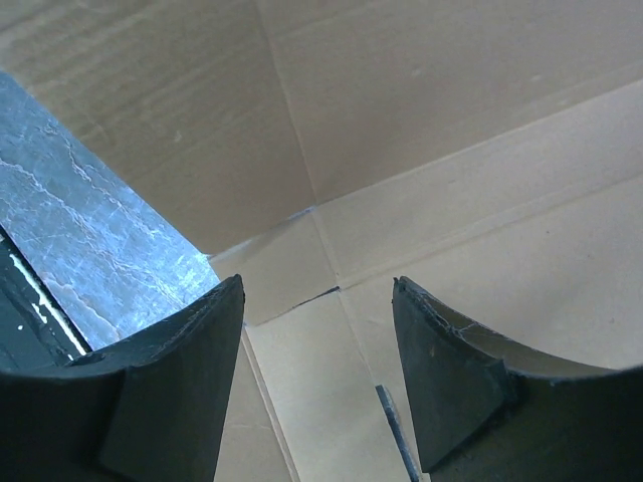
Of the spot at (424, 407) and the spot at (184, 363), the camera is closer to the spot at (184, 363).
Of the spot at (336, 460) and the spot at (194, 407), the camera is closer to the spot at (194, 407).
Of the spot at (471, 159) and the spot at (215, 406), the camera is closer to the spot at (215, 406).
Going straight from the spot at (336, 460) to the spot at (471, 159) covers twenty centimetres.
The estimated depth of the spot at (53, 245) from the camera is twenty-five centimetres.
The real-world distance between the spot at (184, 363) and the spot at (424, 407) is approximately six centimetres.
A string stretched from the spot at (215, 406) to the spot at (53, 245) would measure twenty-one centimetres.
